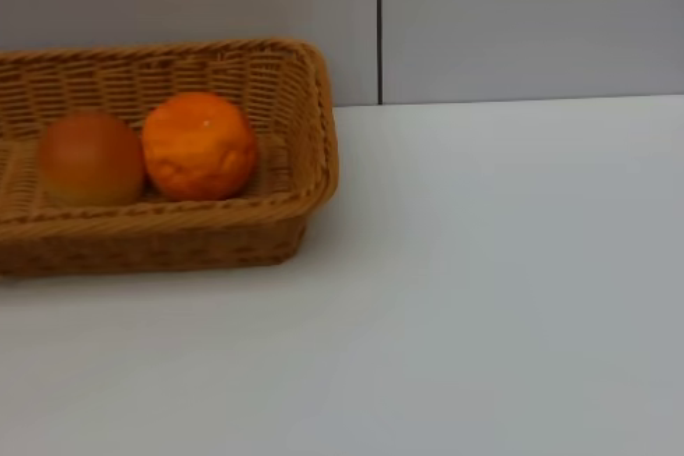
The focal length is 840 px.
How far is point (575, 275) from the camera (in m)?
0.525
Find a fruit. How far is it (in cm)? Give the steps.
Location: (198, 137)
Edges: (144, 146), (256, 146)
Span in the image = 256 − 144 = 112 px
Actual span ≈ 6.8 cm
Depth = focal length × actual span ÷ span in the image = 840 × 6.8 ÷ 112 = 51.0 cm
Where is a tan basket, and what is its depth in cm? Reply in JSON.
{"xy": [16, 234], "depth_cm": 46.2}
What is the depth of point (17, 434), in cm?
44.8
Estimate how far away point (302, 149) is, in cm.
56.4
